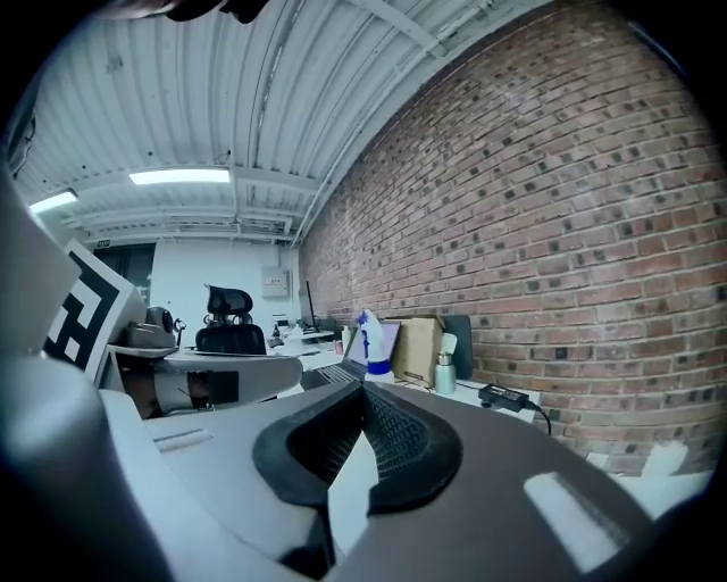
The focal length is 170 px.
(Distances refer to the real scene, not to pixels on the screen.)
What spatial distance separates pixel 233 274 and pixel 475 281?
10.754 feet

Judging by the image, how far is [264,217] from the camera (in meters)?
2.22

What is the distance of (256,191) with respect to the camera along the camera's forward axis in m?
1.87

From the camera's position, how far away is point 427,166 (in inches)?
29.63

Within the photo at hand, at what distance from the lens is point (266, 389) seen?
0.328 ft

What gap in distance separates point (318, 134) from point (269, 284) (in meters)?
2.38

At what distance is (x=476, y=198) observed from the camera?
0.57m

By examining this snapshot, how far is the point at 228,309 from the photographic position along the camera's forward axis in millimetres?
737

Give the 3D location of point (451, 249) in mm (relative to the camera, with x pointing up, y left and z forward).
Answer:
(184, -379, 687)

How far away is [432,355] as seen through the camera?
0.53 m

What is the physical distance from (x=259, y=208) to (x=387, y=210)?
6.825 feet

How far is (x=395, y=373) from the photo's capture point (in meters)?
0.63

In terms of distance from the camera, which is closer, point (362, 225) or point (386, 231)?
point (386, 231)

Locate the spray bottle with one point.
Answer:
[369, 347]

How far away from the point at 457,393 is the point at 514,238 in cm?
55.8

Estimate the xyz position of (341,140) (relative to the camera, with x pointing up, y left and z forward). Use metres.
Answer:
(1.539, 0.232, 1.402)

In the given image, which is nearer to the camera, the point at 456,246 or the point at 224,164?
the point at 456,246

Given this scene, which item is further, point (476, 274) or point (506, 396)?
point (476, 274)
